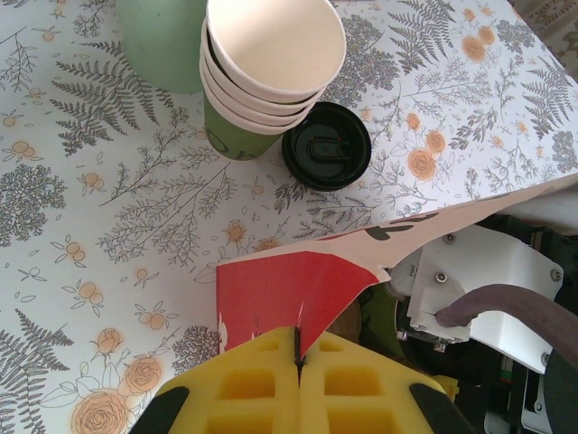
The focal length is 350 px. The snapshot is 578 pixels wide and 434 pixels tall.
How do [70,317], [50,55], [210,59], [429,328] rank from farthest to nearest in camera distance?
1. [50,55]
2. [70,317]
3. [210,59]
4. [429,328]

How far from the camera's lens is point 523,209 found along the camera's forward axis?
187 mm

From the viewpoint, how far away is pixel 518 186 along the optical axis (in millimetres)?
472

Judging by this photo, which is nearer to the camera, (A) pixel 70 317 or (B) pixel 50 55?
(A) pixel 70 317

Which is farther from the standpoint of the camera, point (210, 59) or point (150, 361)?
point (150, 361)

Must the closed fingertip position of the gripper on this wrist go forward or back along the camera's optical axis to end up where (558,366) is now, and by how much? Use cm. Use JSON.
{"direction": "forward", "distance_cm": 6.8}

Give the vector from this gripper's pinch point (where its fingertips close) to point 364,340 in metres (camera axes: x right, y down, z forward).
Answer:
(0.060, 0.070, 0.206)

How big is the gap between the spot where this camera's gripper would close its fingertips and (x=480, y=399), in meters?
0.13

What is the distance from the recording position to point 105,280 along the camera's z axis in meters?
0.29

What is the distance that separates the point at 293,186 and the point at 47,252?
8.86 inches

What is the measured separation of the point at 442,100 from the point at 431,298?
0.38 meters

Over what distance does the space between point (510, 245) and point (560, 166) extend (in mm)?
458

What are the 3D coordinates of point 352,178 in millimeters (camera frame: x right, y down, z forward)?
(61, -39, 356)

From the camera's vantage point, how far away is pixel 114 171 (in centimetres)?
31.4

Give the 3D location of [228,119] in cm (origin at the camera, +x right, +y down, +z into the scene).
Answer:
(-4.6, -7.1, 25.4)

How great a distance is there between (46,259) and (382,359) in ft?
1.00

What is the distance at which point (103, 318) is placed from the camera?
0.29 meters

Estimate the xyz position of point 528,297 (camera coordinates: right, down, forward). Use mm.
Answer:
(65, 22, 95)

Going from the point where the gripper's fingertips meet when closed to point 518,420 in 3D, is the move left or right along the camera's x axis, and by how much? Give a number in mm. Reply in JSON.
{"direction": "right", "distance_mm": 105}

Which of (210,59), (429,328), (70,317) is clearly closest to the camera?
(429,328)

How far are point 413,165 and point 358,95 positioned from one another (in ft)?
0.35

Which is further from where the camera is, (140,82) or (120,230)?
(140,82)

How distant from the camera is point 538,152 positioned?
1.633 feet

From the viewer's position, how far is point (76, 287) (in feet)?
0.94

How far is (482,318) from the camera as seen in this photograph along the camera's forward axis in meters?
0.15

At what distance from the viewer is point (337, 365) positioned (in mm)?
71

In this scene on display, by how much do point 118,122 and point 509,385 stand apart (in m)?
0.35
